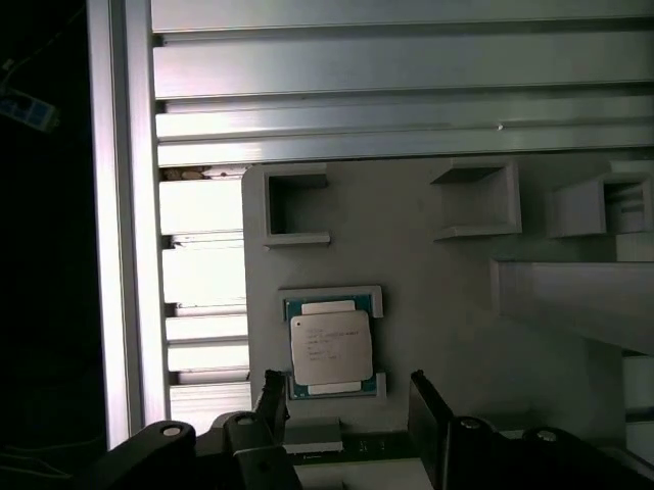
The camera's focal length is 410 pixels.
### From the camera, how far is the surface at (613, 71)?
0.242 meters.

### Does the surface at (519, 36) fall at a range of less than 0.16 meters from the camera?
Nope.

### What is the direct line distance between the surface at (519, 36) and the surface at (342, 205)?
0.149 meters.

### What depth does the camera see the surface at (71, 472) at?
1.065 meters.

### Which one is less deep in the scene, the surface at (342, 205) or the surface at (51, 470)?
The surface at (342, 205).

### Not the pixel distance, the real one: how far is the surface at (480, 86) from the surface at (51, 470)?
1.348 meters.

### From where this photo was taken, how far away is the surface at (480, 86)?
0.240 meters.

